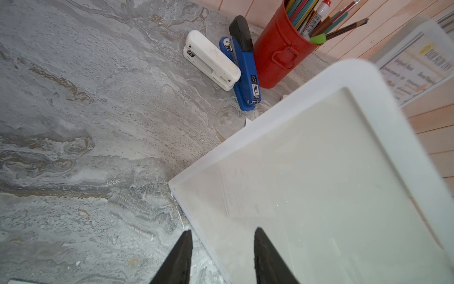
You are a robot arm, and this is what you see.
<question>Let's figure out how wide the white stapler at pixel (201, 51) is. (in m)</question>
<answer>0.045 m.</answer>
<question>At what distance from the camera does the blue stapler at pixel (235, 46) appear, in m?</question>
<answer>0.287 m.</answer>
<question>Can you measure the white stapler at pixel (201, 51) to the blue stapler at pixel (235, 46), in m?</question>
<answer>0.070 m.</answer>
